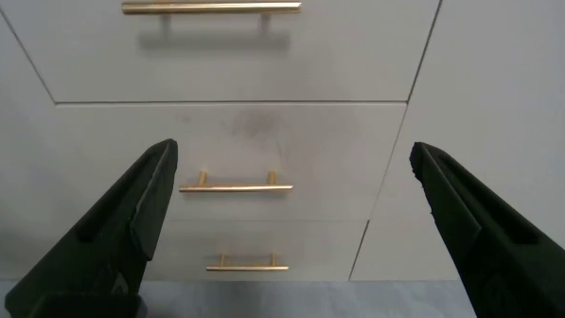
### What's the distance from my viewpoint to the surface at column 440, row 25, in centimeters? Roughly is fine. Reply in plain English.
Somewhere near 29 cm.

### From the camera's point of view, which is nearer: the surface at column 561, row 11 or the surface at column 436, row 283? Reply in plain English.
The closer one is the surface at column 561, row 11.

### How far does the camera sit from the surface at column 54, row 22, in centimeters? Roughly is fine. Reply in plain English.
Depth: 27 cm.

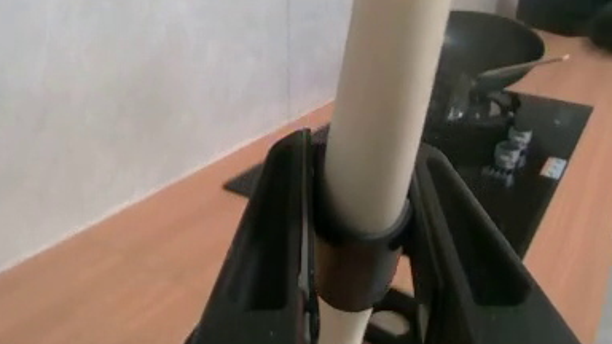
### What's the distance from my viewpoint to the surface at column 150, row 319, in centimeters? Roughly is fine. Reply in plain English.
Somewhere near 52 cm.

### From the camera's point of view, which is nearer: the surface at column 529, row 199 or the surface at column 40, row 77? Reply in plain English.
The closer one is the surface at column 40, row 77.

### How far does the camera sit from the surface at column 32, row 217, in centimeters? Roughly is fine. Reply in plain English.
Depth: 60 cm.

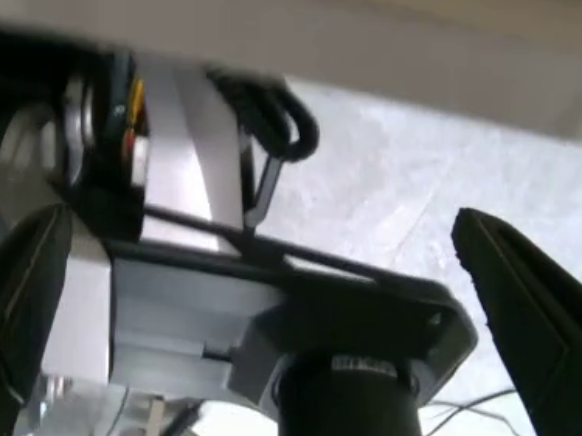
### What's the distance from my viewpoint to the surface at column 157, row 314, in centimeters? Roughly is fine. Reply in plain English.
Somewhere near 29 cm.

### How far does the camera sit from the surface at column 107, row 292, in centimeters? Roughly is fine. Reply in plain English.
Depth: 27 cm.

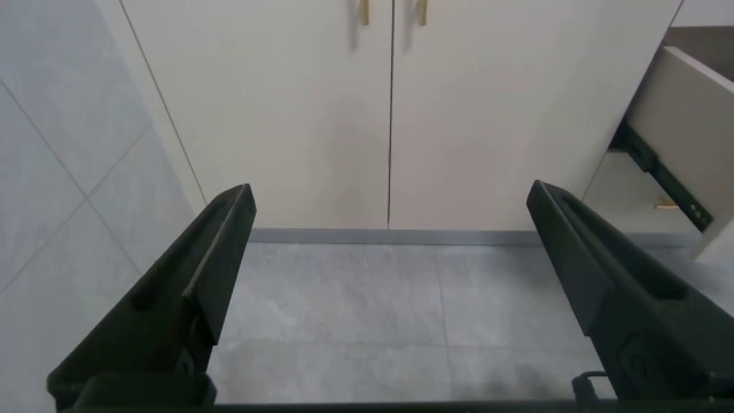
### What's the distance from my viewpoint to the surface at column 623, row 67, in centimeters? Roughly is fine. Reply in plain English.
Somewhere near 59 cm.

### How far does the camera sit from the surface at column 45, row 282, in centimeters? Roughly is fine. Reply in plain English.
Depth: 48 cm.

